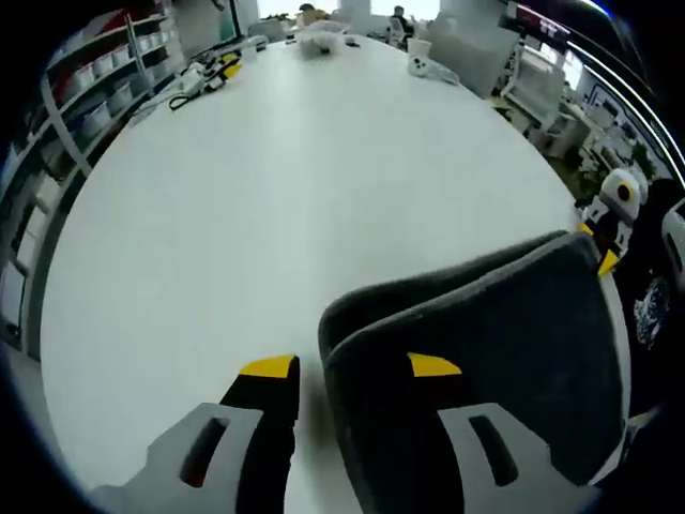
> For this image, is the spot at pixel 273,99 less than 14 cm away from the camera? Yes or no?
no
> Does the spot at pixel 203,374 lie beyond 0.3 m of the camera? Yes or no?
no
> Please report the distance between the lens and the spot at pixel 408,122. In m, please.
0.284
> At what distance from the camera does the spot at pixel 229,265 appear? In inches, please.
7.0
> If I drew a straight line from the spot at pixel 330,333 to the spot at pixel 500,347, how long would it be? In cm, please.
12.7
